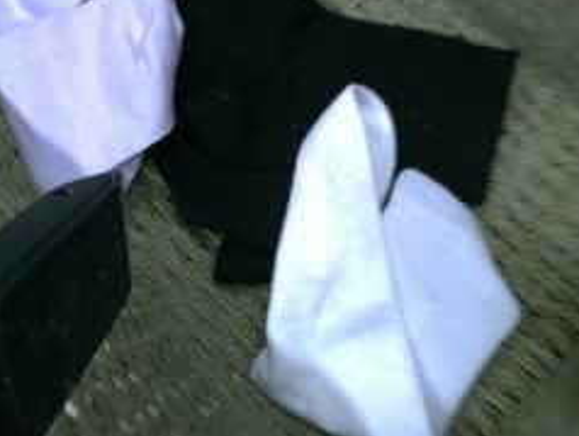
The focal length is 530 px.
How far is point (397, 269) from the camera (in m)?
0.219
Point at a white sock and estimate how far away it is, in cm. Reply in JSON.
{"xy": [392, 315], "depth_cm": 21.9}
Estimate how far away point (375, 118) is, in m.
0.236
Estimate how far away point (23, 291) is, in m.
0.063
